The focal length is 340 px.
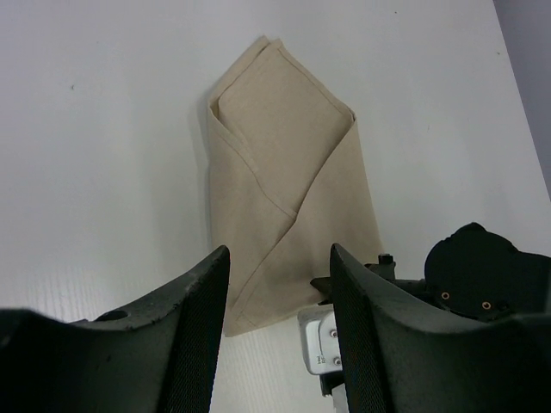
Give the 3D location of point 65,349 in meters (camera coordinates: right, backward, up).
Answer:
(-0.027, -0.042, -0.018)

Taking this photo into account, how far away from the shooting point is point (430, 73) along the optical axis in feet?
1.86

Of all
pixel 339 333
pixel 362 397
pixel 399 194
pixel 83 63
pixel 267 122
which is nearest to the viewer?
pixel 362 397

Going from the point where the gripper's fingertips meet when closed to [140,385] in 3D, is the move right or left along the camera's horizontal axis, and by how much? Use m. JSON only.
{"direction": "left", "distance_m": 0.024}

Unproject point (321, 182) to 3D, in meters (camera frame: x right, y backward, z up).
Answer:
(0.053, -0.438, 0.033)

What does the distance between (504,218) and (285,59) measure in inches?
18.39

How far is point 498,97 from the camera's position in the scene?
0.64 m

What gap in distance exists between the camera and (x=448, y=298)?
0.20 meters

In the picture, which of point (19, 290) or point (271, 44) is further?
point (271, 44)

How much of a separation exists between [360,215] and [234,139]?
19.6 centimetres

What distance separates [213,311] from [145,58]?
1.145 ft

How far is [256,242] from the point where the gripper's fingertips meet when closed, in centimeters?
24.2

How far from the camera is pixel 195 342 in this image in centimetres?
9.0

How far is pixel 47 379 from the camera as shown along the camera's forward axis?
39mm

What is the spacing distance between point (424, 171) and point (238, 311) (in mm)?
356

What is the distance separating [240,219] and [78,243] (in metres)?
0.16

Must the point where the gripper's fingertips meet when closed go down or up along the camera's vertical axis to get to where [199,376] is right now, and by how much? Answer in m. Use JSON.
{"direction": "down", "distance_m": 0.029}

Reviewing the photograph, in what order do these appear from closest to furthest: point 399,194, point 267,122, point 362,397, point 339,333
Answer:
point 362,397, point 339,333, point 267,122, point 399,194

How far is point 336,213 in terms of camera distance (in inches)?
17.38

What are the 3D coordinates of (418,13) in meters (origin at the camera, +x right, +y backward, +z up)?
(0.241, -0.581, 0.339)

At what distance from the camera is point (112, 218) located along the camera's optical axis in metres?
0.33

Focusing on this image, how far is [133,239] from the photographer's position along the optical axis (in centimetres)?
33.6

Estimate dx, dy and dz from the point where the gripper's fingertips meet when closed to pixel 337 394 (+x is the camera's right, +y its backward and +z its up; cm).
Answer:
(4.1, -8.2, -11.0)

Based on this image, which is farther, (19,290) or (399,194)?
(399,194)

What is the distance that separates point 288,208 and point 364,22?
0.33 meters

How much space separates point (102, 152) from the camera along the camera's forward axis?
337 mm

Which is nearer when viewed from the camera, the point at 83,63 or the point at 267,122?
the point at 83,63
